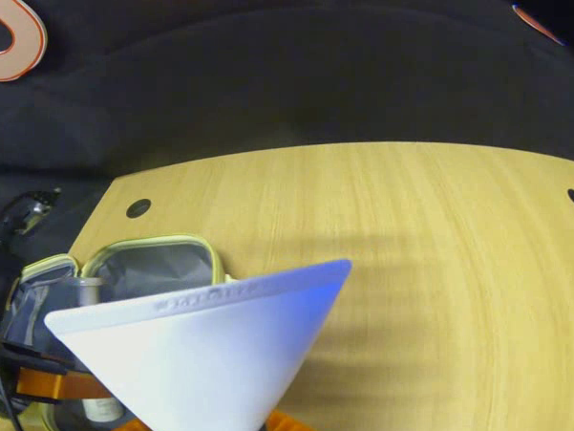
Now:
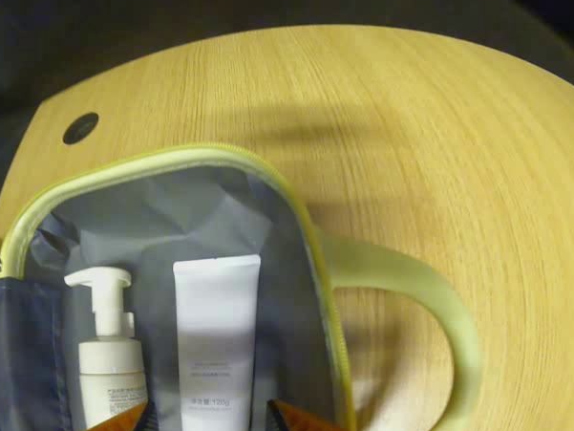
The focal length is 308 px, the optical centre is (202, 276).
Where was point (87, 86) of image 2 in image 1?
[147, 176]
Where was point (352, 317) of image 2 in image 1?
hidden
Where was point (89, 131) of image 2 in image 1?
[143, 211]
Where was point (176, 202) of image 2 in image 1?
[176, 260]
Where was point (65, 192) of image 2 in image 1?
[122, 245]
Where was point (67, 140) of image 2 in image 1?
[128, 214]
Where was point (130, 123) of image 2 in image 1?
[168, 213]
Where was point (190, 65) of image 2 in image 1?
[211, 179]
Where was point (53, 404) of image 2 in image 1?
hidden
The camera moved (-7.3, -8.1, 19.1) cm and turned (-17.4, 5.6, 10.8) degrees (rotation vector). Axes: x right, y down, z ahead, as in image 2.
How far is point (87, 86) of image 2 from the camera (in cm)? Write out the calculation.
In image 1: (147, 176)
Lens distortion: too large to triangulate
Depth by eye ≈ 34.5 cm
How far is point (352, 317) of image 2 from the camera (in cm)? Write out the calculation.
In image 1: hidden, so can't triangulate
Depth by eye ≈ 18.5 cm
